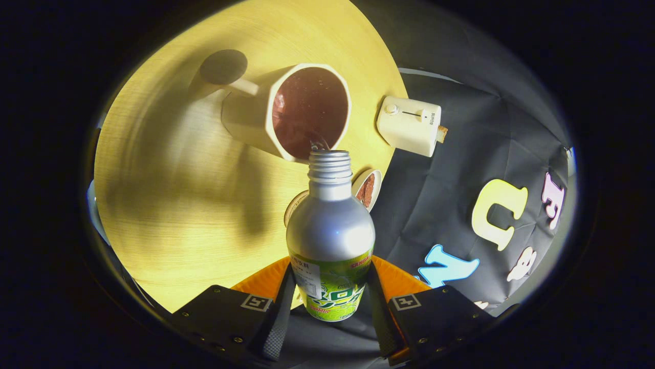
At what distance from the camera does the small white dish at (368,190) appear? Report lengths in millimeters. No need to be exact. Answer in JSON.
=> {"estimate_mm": 506}
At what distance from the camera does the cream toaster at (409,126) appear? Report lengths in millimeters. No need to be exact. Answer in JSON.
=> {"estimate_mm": 352}
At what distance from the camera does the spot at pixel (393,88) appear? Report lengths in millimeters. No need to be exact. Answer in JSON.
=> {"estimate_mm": 424}
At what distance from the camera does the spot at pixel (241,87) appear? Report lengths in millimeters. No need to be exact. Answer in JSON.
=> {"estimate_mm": 86}
